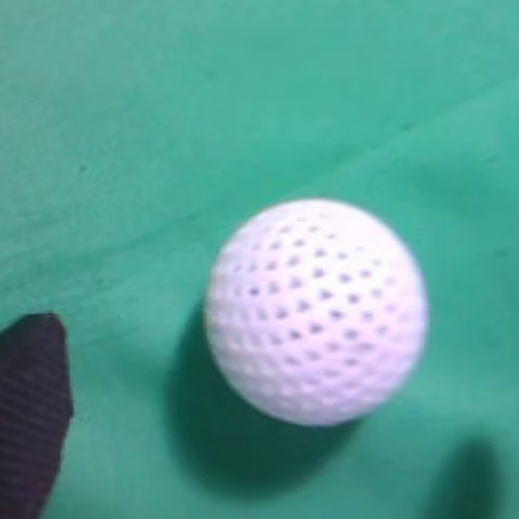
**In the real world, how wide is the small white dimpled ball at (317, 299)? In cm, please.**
3.9 centimetres wide.

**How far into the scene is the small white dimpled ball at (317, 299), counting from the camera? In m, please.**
0.126 metres, roughly.

